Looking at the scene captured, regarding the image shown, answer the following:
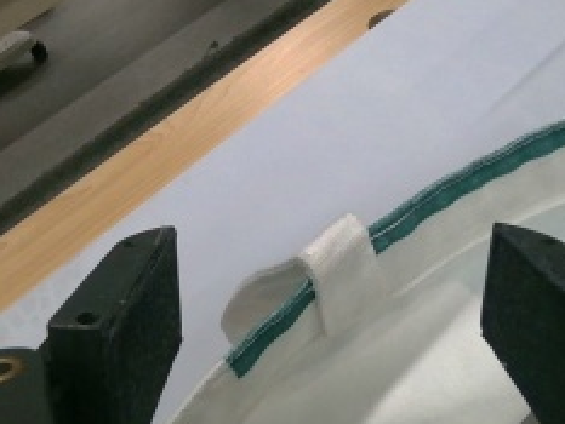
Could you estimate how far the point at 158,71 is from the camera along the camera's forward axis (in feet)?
5.096

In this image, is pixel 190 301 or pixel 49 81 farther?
pixel 49 81

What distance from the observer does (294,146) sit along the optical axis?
1.399 feet

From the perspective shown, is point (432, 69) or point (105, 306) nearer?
point (105, 306)

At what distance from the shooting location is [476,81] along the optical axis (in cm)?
43.5

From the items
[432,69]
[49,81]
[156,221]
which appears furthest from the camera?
[49,81]

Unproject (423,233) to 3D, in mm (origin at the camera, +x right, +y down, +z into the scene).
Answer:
(45, 7, 168)

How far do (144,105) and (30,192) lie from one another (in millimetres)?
382

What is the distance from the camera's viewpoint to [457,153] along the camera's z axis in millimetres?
391

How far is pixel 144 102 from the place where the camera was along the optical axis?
4.836ft

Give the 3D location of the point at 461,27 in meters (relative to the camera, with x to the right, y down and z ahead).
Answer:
(0.162, -0.166, 0.481)

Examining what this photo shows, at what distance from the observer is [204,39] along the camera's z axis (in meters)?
1.609

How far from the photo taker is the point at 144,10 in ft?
5.827

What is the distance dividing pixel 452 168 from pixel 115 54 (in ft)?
4.890

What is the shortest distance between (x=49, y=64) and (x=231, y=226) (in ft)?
5.091

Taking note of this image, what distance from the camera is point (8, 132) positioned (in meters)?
1.505

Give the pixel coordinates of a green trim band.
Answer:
(541, 149)

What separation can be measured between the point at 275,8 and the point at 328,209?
4.616ft
